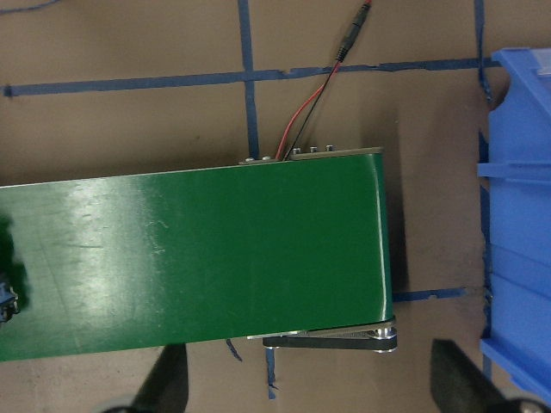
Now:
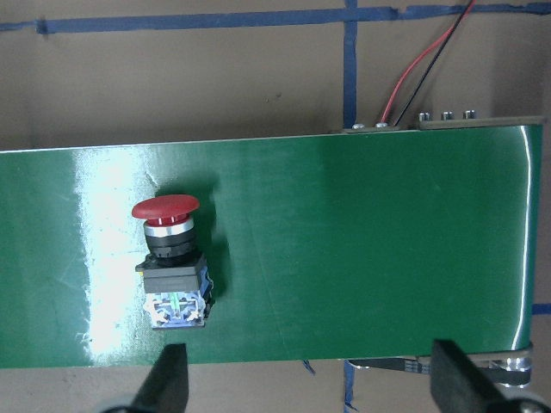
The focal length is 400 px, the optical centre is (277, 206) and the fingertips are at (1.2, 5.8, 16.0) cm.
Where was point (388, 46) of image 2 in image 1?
[279, 98]
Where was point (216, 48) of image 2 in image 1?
[146, 103]
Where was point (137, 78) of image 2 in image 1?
[84, 128]
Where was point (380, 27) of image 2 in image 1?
[271, 85]
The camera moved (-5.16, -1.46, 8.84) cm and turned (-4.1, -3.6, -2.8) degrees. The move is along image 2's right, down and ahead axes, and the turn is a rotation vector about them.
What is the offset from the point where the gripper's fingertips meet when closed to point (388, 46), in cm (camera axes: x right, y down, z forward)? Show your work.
Same point in image 1: (279, 98)
Lens distortion: small
Without the rotation = (279, 98) rotated by (4.1, 3.6, 2.8) degrees = (311, 67)
Shift in x = 311 - 388 = -77 px
Pixels from centre = 311 - 277 = 34 px
Depth = (focal length · move right - pixels from centre · move ahead) / shift = (400 · (-5.16) - 34 · 8.84) / (-77) = (-2064 - 300.56) / (-77) = -2364.56 / (-77) = 30.7 cm
Right of the camera = (x - centre x) · depth / focal length = (388 - 277) · 30.7 / 400 = 8.5 cm
Down from the camera = (y - centre y) · depth / focal length = (46 - 206) · 30.7 / 400 = -12.3 cm
Offset = (right, down, depth) - fingertips = (8.5, -12.3, 30.7) - (1.2, 5.8, 16.0) = (7.3, -18.1, 14.7) cm
Between the fingers? no
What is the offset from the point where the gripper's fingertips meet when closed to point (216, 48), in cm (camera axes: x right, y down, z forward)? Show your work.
Same point in image 1: (146, 103)
Lens distortion: small
Without the rotation = (146, 103) rotated by (4.1, 3.6, 2.8) degrees = (177, 68)
Shift in x = 177 - 216 = -39 px
Pixels from centre = 177 - 277 = -100 px
Depth = (focal length · move right - pixels from centre · move ahead) / shift = (400 · (-5.16) - (-100) · 8.84) / (-39) = (-2064 - (-884)) / (-39) = -1180 / (-39) = 30.3 cm
Right of the camera = (x - centre x) · depth / focal length = (216 - 277) · 30.3 / 400 = -4.6 cm
Down from the camera = (y - centre y) · depth / focal length = (48 - 206) · 30.3 / 400 = -12.0 cm
Offset = (right, down, depth) - fingertips = (-4.6, -12.0, 30.3) - (1.2, 5.8, 16.0) = (-5.8, -17.8, 14.3) cm
Between the fingers? no
